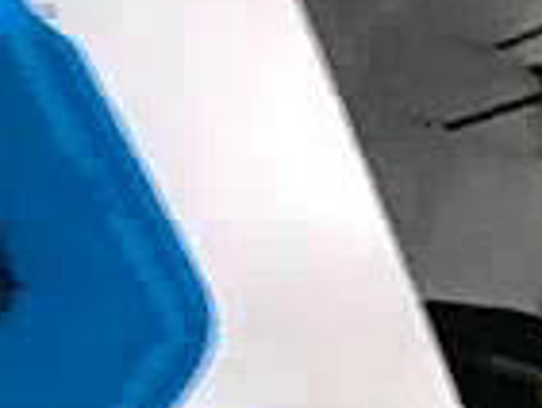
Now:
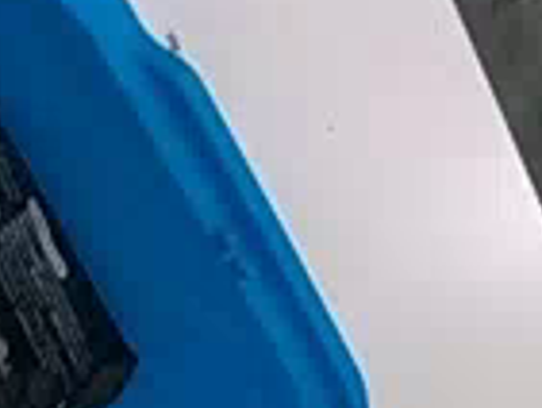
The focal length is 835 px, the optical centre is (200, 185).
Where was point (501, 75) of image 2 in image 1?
[335, 23]
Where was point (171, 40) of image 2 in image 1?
[45, 9]
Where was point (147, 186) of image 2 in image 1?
[36, 140]
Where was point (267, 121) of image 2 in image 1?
[127, 80]
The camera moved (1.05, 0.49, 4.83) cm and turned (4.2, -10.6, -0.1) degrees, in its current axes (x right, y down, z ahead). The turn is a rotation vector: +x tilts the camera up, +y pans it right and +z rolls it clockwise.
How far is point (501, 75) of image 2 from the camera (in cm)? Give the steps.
Same point in image 1: (335, 23)
Lens distortion: small
Without the rotation = (335, 23) rotated by (-4.2, 10.6, 0.1) degrees = (498, 80)
Shift in y = 80 - 75 = 5 px, too small to triangulate
Depth by eye ≈ 163.7 cm
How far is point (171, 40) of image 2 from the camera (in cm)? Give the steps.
Same point in image 1: (45, 9)
Lens distortion: small
Without the rotation = (45, 9) rotated by (-4.2, 10.6, 0.1) degrees = (202, 74)
Shift in y = 74 - 40 = 34 px
Pixels from centre = 74 - 185 = -111 px
Depth = (focal length × move down - pixels from centre × move ahead) / shift = (835 × 0.49 - (-111) × 4.83) / 34 = (409.15 - (-536.13)) / 34 = 945.28 / 34 = 27.8 cm
